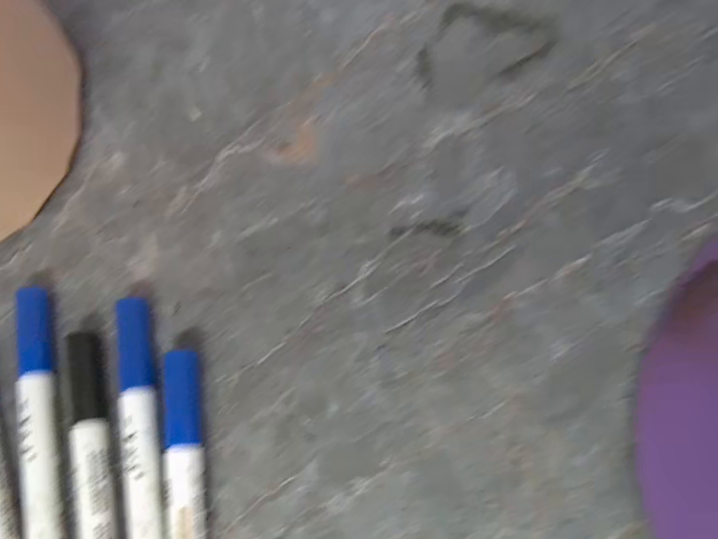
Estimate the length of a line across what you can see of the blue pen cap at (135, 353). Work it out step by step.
Actual span ≈ 3.3 cm
Endpoints: (132, 297), (138, 387)
Apparent span = √((138 - 132)² + (387 - 297)²) = 90 px
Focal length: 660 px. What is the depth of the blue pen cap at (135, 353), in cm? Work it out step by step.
Distance from the camera = focal length · actual span / apparent span = 660 · 3.3 / 90 = 24.2 cm
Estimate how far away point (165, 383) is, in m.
0.248
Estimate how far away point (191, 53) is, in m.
0.268
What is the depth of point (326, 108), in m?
0.248
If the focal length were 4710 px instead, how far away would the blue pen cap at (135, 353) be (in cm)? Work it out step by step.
Distance from the camera = focal length · actual span / apparent span = 4710 · 3.3 / 90 = 172.7 cm
